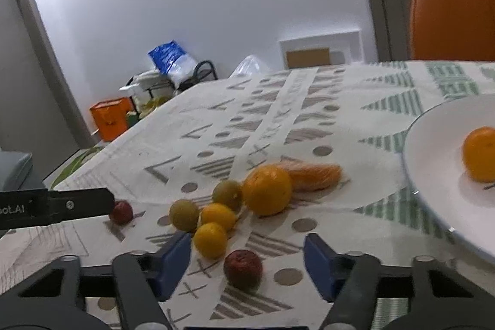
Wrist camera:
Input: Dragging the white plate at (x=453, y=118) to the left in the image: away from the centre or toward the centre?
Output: Toward the centre.
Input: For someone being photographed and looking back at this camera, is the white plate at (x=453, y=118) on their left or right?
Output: Left.
